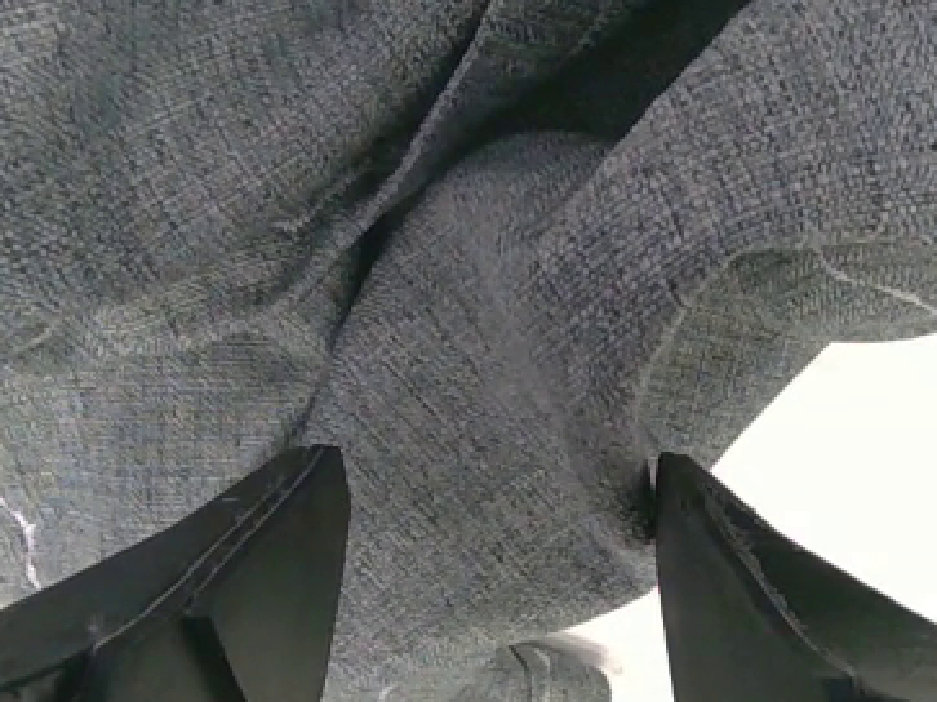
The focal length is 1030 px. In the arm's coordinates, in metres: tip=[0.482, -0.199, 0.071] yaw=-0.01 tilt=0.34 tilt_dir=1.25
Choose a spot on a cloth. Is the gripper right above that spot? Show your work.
Cloth: at (455, 107)
Spot straight below the gripper: (487, 441)
Offset right in the image: about -0.002 m
Offset up in the image: about 0.043 m
Image right, in the arm's axes = (cos(yaw), sin(yaw)) = (cos(-0.01), sin(-0.01)) = (1.000, -0.010)
Image up, in the arm's axes = (-sin(yaw), cos(yaw)) = (0.010, 1.000)
Move = offset right * image right + offset up * image up = -0.002 * (1.000, -0.010) + 0.043 * (0.010, 1.000) = (-0.002, 0.043) m
Target = tip + move = (0.482, -0.199) + (-0.002, 0.043) = (0.480, -0.156) m
Length of the move = sqrt((-0.002)^2 + 0.043^2) = 0.043 m
Lined up (within 0.02 m)? 0.043 >= 0.02, so no
